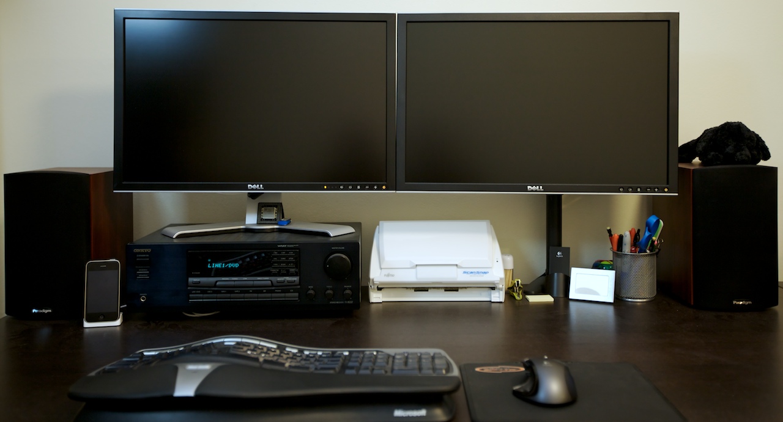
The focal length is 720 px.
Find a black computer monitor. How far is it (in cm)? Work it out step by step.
Position in the image: (253, 101)
Endpoints: (114, 101), (394, 103)
Size in pixels = sqrt((394 - 114)^2 + (103 - 101)^2) = 280 px
Real size ≈ 54.2 cm
Distance = focal length * real size / size in pixels = 720 * 54.2 / 280 = 139.4 cm
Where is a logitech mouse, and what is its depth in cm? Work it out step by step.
Position in the image: (547, 383)
Endpoints: (523, 379), (575, 389)
Size in pixels = sqrt((575 - 523)^2 + (389 - 379)^2) = 53 px
Real size ≈ 7.4 cm
Distance = focal length * real size / size in pixels = 720 * 7.4 / 53 = 100.5 cm
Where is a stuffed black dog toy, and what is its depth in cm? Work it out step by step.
Position in the image: (726, 146)
Endpoints: (678, 149), (766, 144)
Size in pixels = sqrt((766 - 678)^2 + (149 - 144)^2) = 88 px
Real size ≈ 17.0 cm
Distance = focal length * real size / size in pixels = 720 * 17.0 / 88 = 139.1 cm
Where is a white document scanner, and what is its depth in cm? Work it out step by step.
Position in the image: (436, 262)
Endpoints: (371, 261), (502, 262)
Size in pixels = sqrt((502 - 371)^2 + (262 - 261)^2) = 131 px
Real size ≈ 26.1 cm
Distance = focal length * real size / size in pixels = 720 * 26.1 / 131 = 143.5 cm
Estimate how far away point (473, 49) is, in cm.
140.3
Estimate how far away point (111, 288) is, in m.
1.306
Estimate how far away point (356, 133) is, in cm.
139.9
